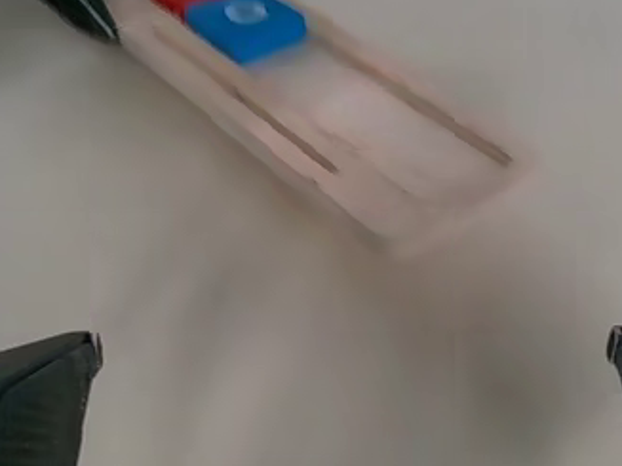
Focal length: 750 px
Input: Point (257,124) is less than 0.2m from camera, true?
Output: no
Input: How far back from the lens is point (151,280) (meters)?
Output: 0.229m
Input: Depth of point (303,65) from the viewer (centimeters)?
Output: 26.4cm
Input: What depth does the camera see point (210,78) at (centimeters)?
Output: 25.2cm
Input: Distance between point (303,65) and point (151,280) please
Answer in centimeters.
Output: 9.2cm
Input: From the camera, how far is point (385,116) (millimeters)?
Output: 244mm
